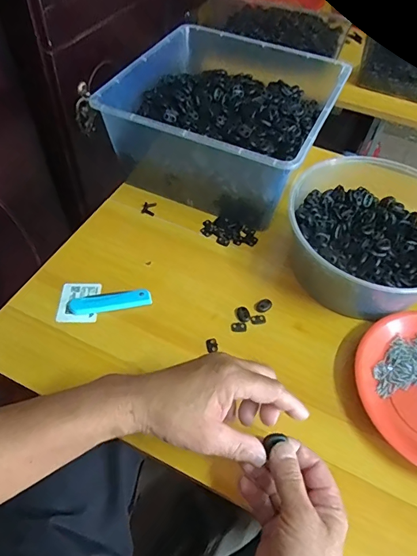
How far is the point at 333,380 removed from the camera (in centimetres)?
49.5

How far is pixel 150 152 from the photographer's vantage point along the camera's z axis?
630mm

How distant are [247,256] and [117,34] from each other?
433 millimetres

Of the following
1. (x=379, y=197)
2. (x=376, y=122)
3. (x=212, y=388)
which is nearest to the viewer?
(x=212, y=388)

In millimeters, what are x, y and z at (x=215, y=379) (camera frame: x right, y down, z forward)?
(6, 81, 336)

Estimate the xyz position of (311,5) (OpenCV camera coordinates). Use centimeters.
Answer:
(29.1, -77.1, 117.9)

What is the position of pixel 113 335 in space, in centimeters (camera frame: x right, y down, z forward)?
(-11.7, 7.1, 51.4)

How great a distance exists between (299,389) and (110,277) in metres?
0.28

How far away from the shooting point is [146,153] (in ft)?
2.07

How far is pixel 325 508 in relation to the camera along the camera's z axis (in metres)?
0.34

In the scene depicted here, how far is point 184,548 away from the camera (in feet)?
2.57

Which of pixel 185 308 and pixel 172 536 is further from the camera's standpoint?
pixel 172 536

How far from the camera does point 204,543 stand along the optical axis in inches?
30.50

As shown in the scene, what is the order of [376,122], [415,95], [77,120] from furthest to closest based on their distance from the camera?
[376,122] > [415,95] > [77,120]

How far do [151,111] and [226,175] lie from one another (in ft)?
0.57

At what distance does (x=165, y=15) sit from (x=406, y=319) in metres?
0.69

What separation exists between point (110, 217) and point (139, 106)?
0.616 ft

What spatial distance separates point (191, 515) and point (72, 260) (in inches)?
22.30

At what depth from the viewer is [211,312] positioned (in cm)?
53.4

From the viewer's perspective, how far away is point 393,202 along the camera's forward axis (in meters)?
0.60

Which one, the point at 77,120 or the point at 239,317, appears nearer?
the point at 239,317

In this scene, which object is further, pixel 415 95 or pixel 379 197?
pixel 415 95

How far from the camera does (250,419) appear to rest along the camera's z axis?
1.276ft
